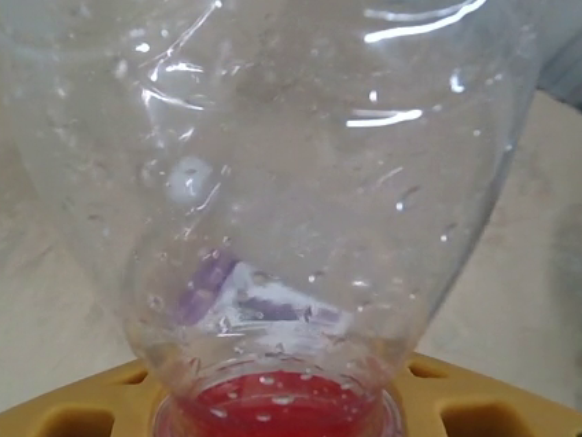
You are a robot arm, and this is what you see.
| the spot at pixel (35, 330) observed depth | 297 millimeters |
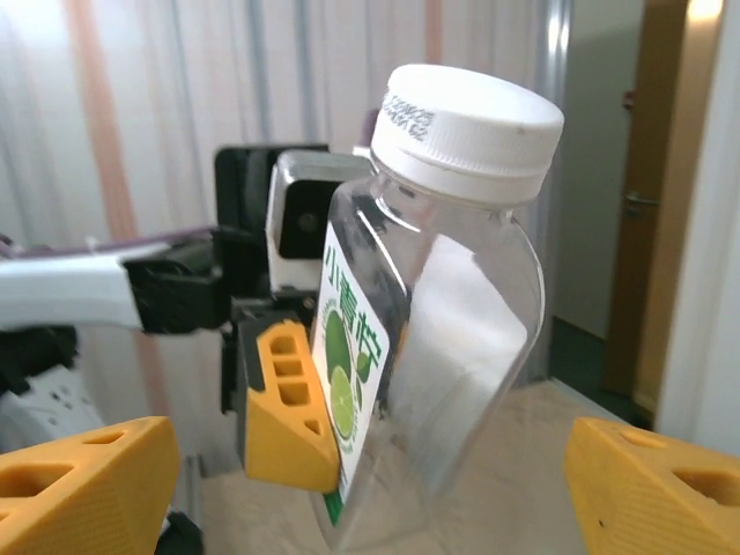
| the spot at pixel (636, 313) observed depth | 2152 millimeters |
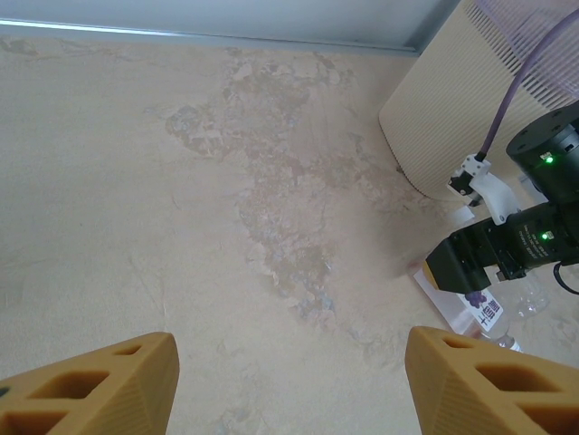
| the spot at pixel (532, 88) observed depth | 384 millimeters |
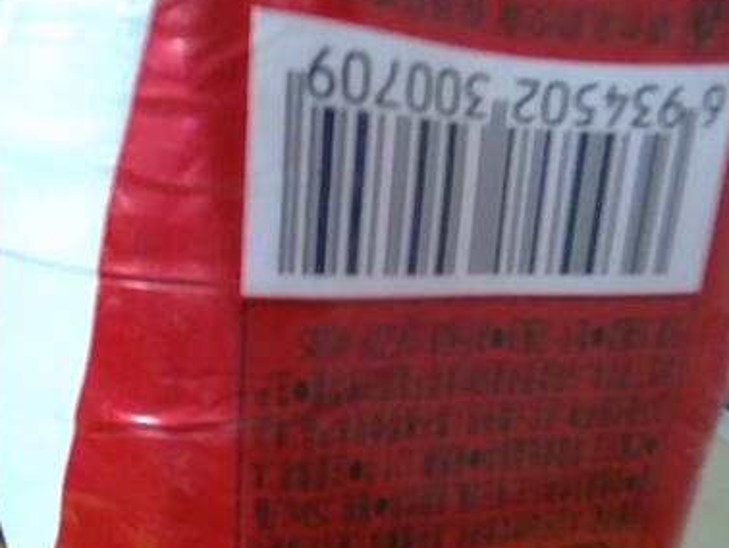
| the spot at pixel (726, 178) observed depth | 57 millimeters |
